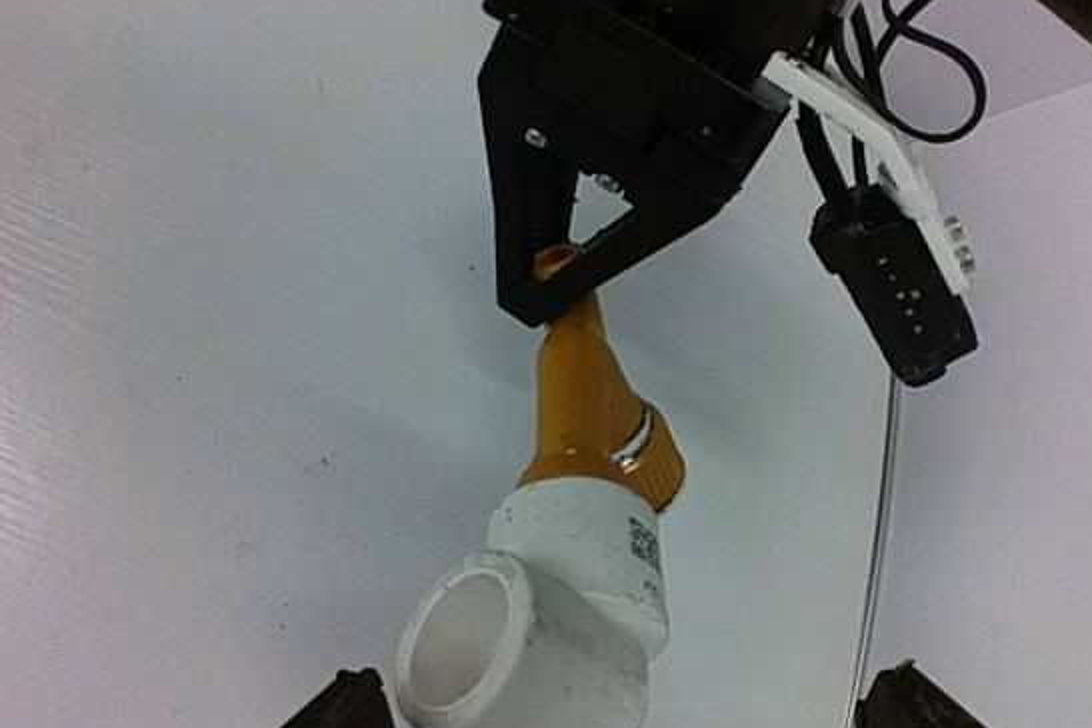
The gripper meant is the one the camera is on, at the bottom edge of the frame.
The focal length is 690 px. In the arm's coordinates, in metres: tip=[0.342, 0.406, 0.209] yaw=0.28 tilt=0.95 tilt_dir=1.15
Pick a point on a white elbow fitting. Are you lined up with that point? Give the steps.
White elbow fitting: at (531, 645)
Going straight down, the gripper lands at: (558, 686)
Offset right in the image ≈ -0.006 m
Offset up in the image ≈ 0.008 m
Image right, in the arm's axes = (cos(yaw), sin(yaw)) = (cos(0.28), sin(0.28)) = (0.961, 0.276)
Image up, in the arm's axes = (-sin(yaw), cos(yaw)) = (-0.276, 0.961)
Move = offset right × image right + offset up × image up = -0.006 × (0.961, 0.276) + 0.008 × (-0.276, 0.961) = (-0.008, 0.006) m
Target = tip + move = (0.342, 0.406) + (-0.008, 0.006) = (0.334, 0.412) m
Distance to move = √((-0.008)² + 0.006²) = 0.010 m
Lined up (within 0.02 m)? 0.010 < 0.02, so yes
